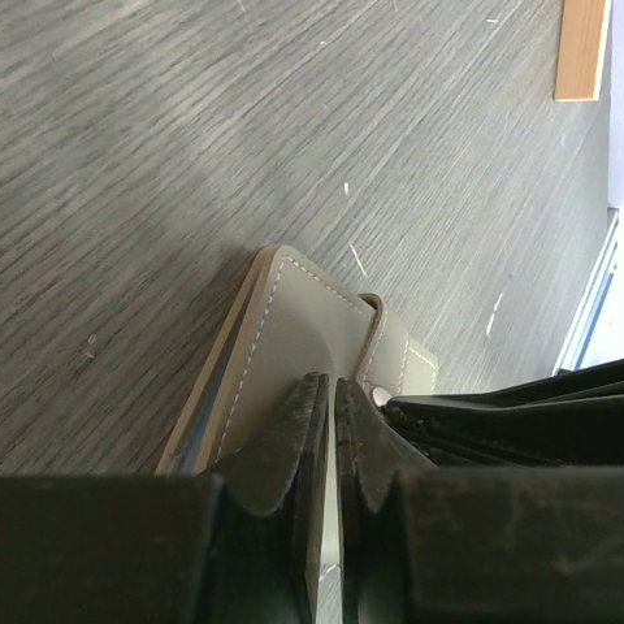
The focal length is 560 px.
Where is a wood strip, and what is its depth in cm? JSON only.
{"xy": [583, 38], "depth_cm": 32.0}
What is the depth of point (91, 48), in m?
0.101
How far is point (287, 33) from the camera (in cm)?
14.1
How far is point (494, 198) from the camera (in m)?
0.282
